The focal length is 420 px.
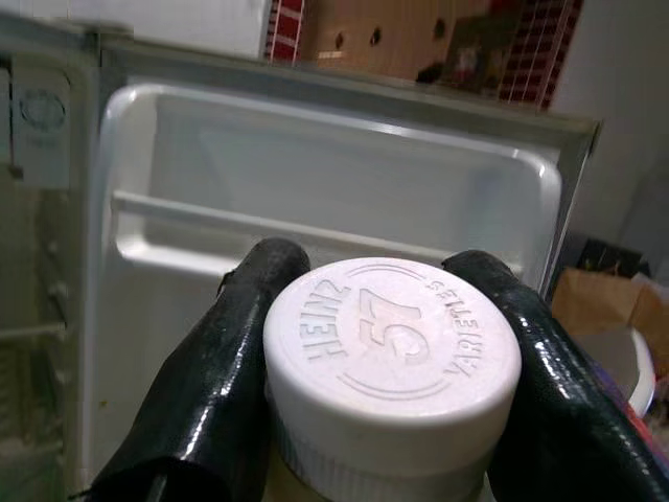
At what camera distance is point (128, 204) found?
12.63 inches

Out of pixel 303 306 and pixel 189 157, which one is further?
pixel 189 157

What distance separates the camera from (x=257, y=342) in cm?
6.4

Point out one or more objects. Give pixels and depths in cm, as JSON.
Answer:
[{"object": "white cap", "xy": [392, 360], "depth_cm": 5.9}]

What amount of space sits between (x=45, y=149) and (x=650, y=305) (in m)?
1.484

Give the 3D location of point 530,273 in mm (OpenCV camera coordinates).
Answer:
(152, 21, 328)

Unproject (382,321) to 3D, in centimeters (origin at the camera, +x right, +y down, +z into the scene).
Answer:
(0.7, 1.1, 6.4)

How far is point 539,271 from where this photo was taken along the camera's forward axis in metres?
0.320

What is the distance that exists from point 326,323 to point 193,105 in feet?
1.132

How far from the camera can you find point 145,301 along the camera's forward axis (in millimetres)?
356

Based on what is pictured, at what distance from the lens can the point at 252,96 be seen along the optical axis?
364mm

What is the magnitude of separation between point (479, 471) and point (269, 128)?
34.0 centimetres

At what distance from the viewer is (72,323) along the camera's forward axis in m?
0.505

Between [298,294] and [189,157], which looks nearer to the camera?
[298,294]

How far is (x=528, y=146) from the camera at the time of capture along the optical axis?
1.201 ft

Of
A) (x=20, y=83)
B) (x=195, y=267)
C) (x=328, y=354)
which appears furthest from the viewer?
(x=20, y=83)

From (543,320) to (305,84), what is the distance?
334 millimetres

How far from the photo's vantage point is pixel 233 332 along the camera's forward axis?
64 millimetres
